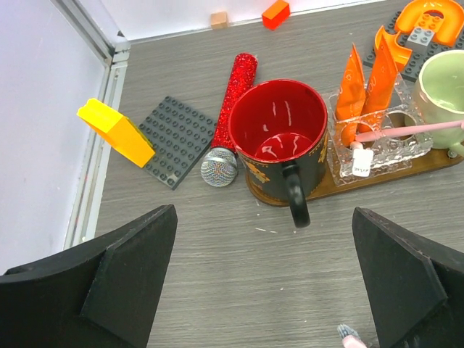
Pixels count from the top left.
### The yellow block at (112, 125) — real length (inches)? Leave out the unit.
4.5

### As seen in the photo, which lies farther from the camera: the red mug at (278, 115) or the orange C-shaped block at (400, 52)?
orange C-shaped block

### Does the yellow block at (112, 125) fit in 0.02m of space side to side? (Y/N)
N

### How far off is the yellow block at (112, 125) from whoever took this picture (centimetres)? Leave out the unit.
40.0

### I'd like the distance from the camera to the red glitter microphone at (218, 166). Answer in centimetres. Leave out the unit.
41.9

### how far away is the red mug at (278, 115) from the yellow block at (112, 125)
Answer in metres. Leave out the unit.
0.214

